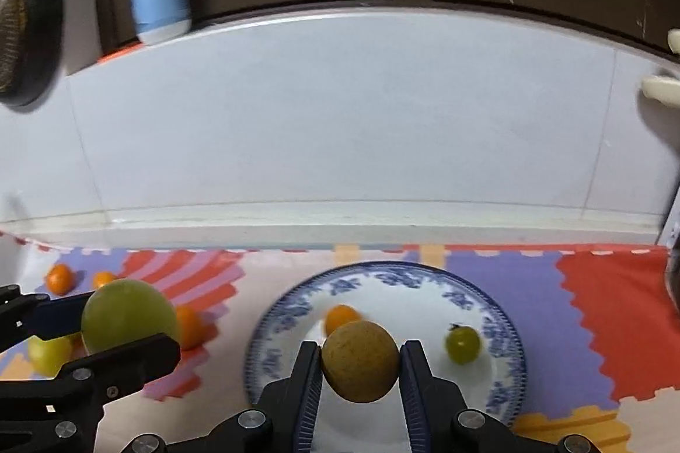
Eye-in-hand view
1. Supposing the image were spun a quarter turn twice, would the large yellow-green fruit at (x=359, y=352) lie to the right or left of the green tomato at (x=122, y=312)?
left
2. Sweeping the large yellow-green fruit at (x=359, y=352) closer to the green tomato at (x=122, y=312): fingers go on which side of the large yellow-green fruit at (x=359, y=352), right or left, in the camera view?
right
